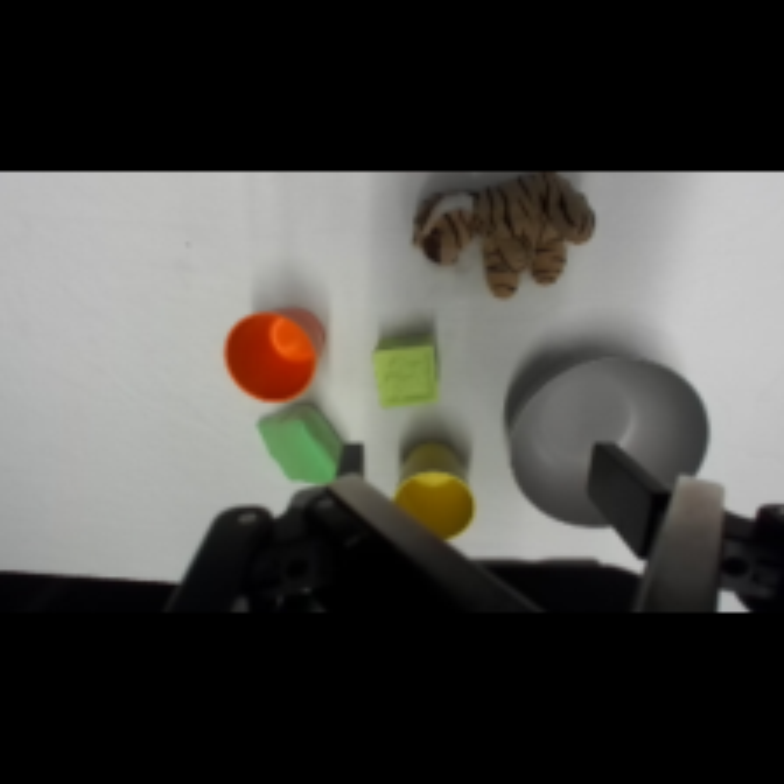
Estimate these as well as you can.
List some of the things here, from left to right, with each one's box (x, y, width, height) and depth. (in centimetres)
orange cup: [224, 308, 102, 94]; 43.4 cm
green block: [259, 406, 84, 77]; 43.0 cm
green block: [374, 336, 64, 74]; 39.5 cm
yellow cup: [396, 444, 80, 95]; 48.5 cm
tiger plush toy: [413, 172, 182, 126]; 35.2 cm
gray bowl: [508, 357, 202, 171]; 43.9 cm

